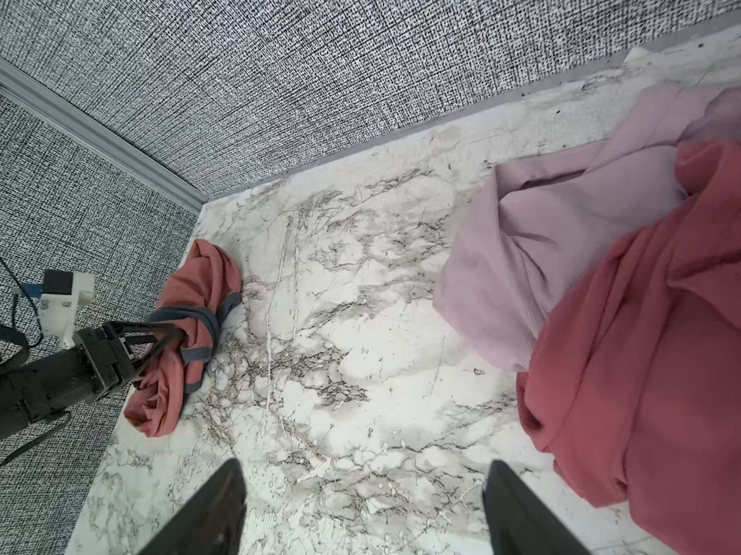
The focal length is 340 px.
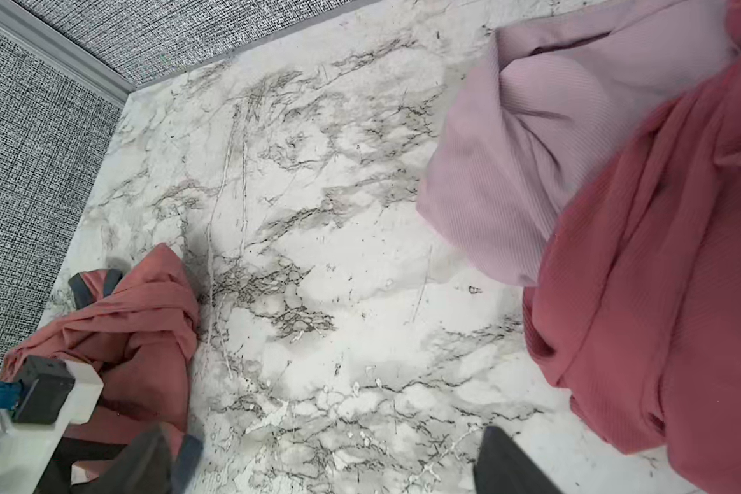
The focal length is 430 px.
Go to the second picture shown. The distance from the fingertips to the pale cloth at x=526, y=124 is 21.6 cm.
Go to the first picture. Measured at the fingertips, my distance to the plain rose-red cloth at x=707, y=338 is 18.2 cm.
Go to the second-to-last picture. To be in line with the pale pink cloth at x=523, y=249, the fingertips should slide 11.7 cm right.
